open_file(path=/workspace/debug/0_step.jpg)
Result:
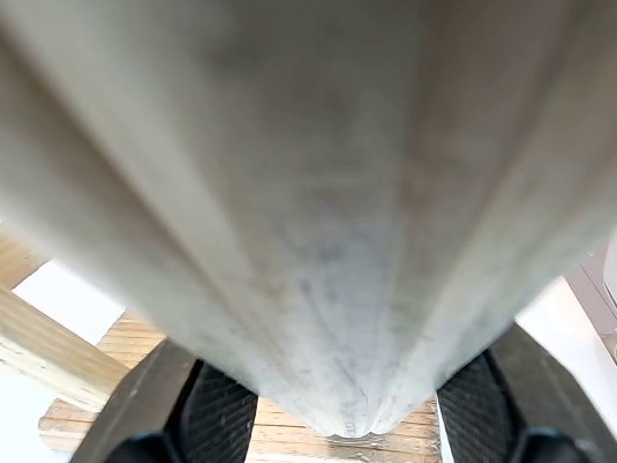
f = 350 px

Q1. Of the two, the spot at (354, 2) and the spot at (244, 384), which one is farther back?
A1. Farther: the spot at (244, 384)

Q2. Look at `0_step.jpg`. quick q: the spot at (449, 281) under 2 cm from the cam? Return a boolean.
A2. False

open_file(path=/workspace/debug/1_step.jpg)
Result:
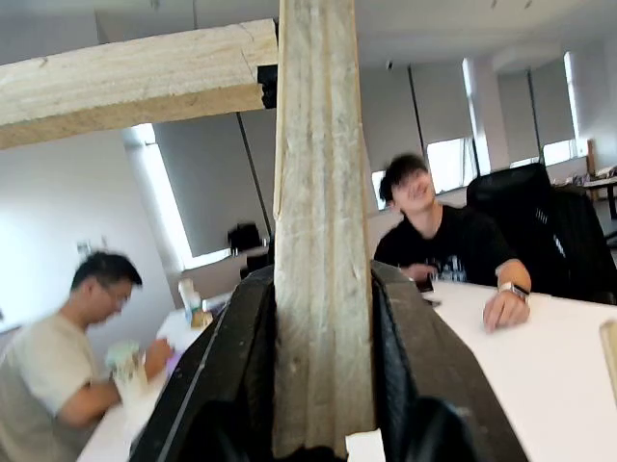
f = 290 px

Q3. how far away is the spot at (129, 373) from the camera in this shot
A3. 75.0 cm, roughly.

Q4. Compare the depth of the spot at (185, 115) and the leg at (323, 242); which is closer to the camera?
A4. The leg at (323, 242), by the look of it.

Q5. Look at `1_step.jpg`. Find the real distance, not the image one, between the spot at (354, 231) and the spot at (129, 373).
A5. approx 89.4 cm

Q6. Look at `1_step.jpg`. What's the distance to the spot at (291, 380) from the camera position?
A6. Roughly 6.7 cm.

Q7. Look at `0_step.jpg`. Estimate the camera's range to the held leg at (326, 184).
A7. I'd say 4.1 cm.

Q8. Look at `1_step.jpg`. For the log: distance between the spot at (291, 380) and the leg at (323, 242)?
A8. 3.4 cm or so.

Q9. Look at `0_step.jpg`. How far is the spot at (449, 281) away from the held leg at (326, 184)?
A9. Estimated: 2.6 cm.

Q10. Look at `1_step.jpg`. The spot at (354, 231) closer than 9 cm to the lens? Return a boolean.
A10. True

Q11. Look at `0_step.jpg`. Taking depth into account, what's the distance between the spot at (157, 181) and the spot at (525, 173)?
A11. My estimate is 4.4 cm.

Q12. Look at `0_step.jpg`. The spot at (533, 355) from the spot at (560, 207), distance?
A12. Looks like 3.0 cm.

